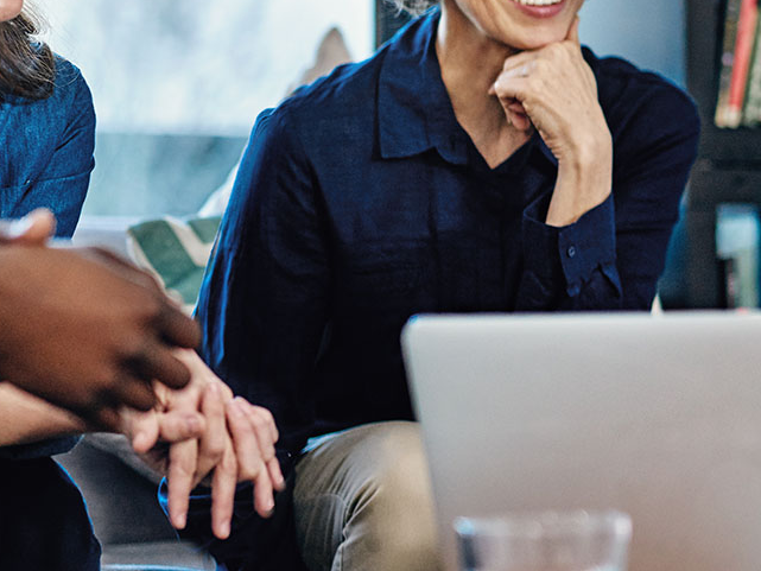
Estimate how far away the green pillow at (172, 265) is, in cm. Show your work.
Edge pixels: (189, 219), (189, 312)
Actual size ≈ 12.4 cm
Size in pixels = 312 − 219 = 93 px
Focal length ≈ 1760 px
Depth = focal length × actual size ÷ size in pixels = 1760 × 12.4 ÷ 93 = 234.7 cm
